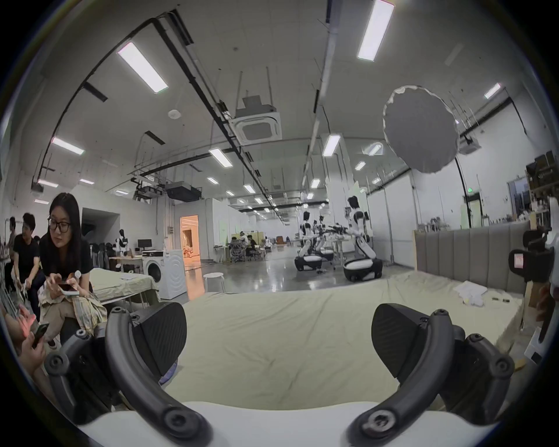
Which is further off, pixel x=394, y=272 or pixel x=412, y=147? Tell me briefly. Probably pixel x=394, y=272.
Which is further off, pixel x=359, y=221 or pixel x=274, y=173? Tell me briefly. Probably pixel x=274, y=173.
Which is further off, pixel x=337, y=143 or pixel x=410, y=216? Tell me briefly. Probably pixel x=337, y=143.
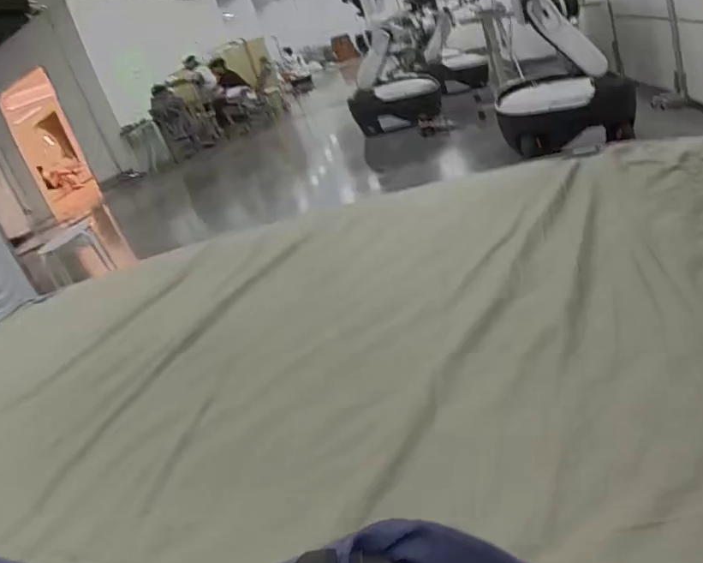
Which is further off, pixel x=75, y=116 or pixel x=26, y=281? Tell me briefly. Probably pixel x=75, y=116.
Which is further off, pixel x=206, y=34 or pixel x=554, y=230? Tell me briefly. Probably pixel x=206, y=34.
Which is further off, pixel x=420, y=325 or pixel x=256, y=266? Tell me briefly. Probably pixel x=256, y=266.
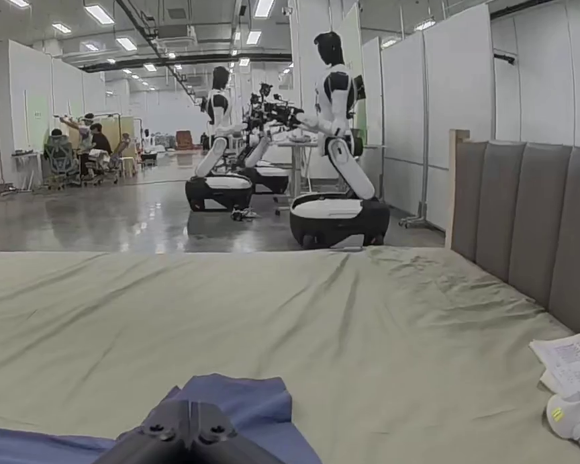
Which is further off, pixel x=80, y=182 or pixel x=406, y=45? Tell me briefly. Probably pixel x=80, y=182.
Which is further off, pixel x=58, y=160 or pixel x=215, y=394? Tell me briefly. Probably pixel x=58, y=160.
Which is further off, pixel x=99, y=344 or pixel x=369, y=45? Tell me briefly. Probably pixel x=369, y=45.
